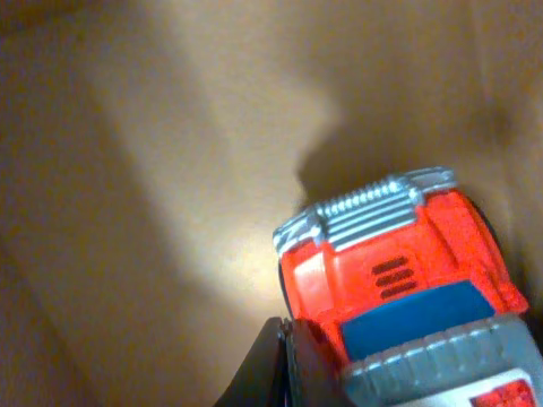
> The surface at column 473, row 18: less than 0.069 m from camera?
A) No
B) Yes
A
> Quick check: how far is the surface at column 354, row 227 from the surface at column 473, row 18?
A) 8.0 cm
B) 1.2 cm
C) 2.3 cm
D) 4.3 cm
A
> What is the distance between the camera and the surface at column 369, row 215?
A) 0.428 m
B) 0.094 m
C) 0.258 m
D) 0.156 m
B
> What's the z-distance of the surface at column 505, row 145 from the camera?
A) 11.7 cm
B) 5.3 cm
A
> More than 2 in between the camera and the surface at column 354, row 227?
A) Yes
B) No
A
